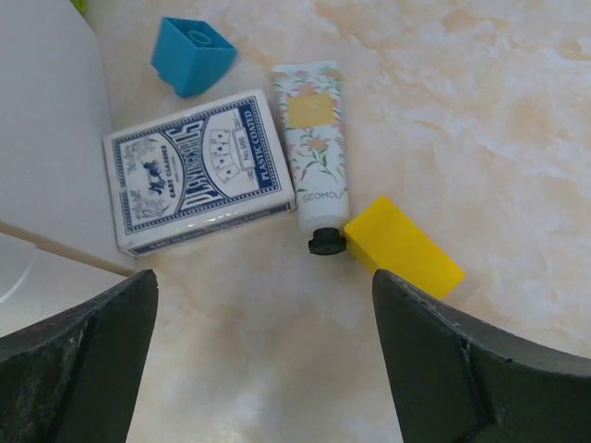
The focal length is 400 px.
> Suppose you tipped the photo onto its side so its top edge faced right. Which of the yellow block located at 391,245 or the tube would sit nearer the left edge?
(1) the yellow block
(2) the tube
1
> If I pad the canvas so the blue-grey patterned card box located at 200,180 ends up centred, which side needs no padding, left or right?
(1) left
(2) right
2
